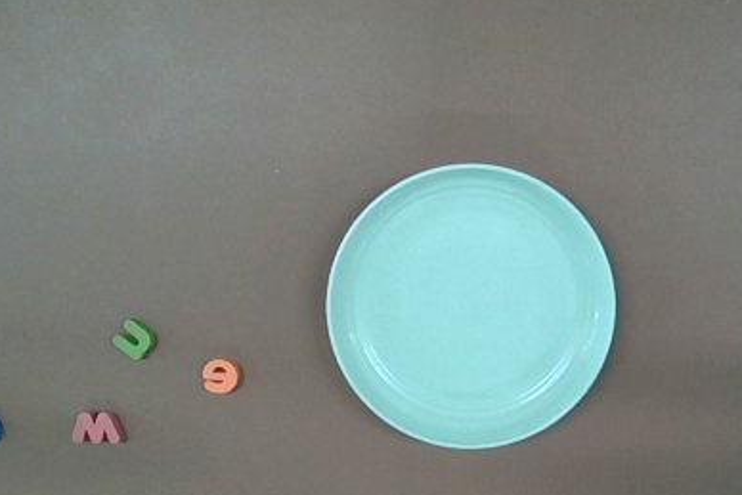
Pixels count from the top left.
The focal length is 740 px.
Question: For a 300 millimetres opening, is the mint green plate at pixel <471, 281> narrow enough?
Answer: Yes

